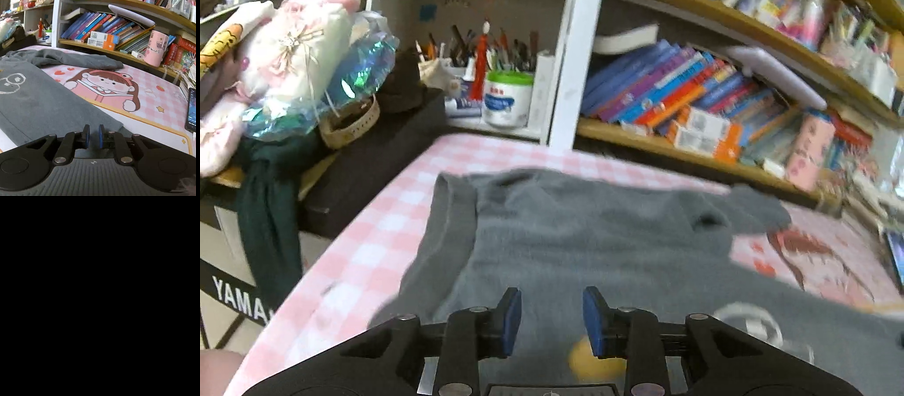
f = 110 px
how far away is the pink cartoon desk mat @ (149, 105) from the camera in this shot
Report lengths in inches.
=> 10.7 inches
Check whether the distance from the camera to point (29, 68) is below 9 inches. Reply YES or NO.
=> NO
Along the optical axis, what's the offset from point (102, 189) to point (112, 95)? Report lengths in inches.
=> 9.7 inches
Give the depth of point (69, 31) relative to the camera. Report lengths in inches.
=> 23.0 inches
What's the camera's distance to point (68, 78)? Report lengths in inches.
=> 12.4 inches
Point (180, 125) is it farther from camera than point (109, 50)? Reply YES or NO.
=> NO
